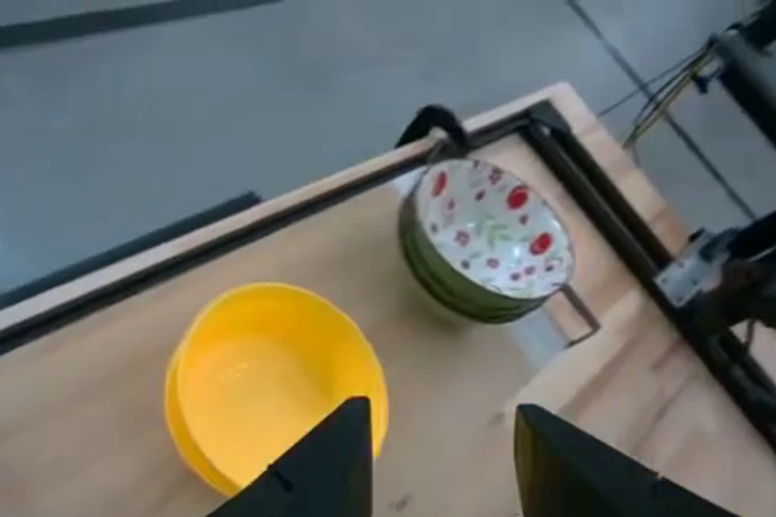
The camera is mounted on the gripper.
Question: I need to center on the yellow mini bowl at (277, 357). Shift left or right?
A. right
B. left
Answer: B

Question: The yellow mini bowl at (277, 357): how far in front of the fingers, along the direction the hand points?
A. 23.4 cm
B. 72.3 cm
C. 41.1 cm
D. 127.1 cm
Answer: A

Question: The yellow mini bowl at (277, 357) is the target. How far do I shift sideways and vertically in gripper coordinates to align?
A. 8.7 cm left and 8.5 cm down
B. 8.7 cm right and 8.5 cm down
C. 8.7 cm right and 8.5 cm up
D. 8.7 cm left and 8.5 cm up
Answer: A

